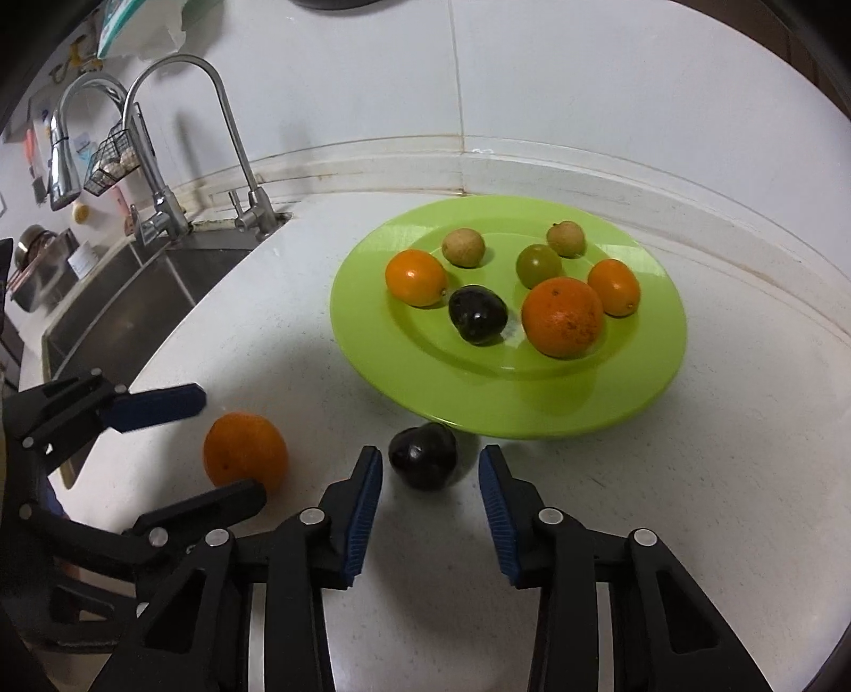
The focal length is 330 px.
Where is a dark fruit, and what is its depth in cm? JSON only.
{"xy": [424, 457], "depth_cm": 11.3}
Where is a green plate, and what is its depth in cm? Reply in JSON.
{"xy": [628, 410], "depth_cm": 12.0}
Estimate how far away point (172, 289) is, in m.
0.30
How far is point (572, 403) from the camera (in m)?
0.13
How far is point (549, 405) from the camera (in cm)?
13.2
